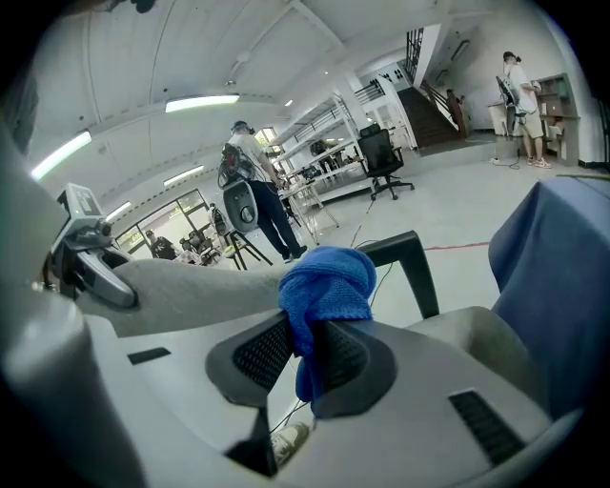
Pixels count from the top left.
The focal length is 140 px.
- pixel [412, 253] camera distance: 16.2 cm
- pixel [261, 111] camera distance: 280.1 cm
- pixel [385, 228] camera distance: 128.6 cm
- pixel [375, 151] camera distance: 189.1 cm
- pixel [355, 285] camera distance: 8.8 cm
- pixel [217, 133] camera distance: 282.0 cm
